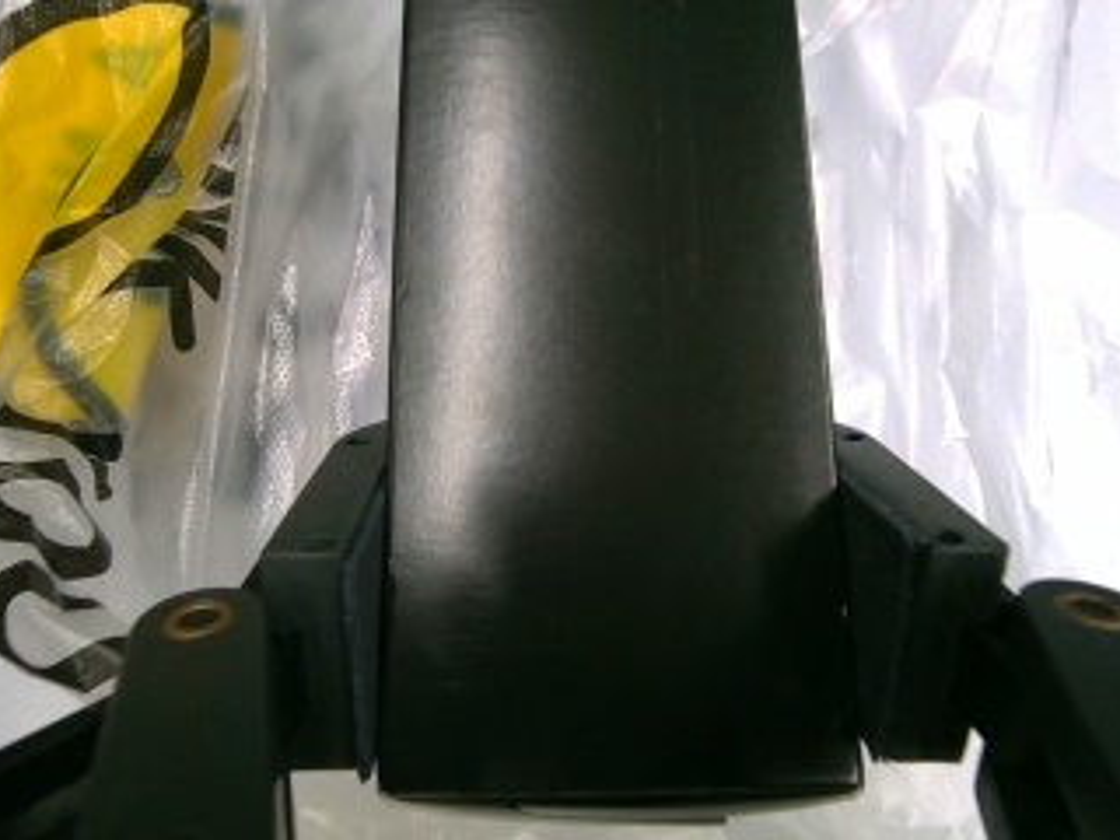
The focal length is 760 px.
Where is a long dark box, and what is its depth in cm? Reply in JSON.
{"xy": [614, 673], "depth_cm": 7.9}
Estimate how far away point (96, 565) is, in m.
0.128
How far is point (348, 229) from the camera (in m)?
0.189
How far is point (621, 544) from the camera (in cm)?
8.2
